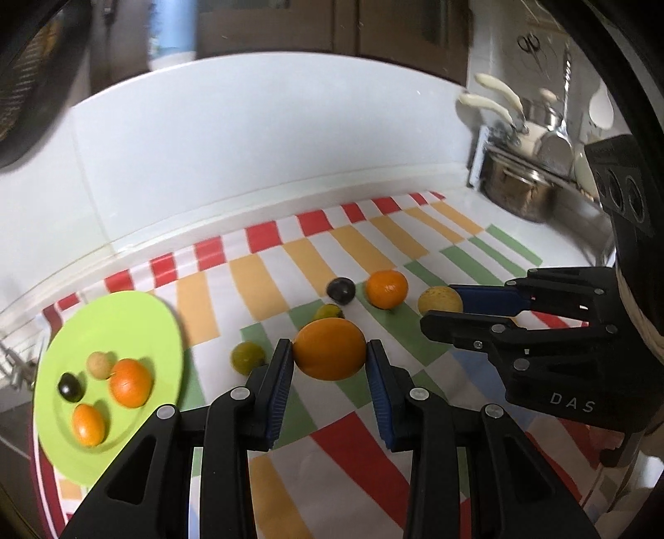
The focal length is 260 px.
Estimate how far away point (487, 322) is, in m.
0.11
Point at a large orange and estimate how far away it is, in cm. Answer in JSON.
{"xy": [330, 349], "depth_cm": 10.9}
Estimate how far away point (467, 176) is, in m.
0.51
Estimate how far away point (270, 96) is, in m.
0.24
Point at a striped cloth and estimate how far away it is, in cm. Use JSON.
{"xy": [286, 469], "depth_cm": 13.3}
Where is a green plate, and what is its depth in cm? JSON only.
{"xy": [137, 315], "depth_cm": 20.7}
